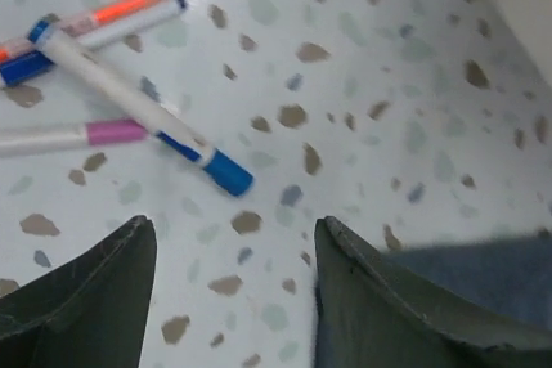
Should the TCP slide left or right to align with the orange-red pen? left
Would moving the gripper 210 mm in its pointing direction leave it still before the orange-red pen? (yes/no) no
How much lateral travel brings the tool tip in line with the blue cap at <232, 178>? left: 2 mm
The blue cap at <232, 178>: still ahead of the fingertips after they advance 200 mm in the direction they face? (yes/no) no
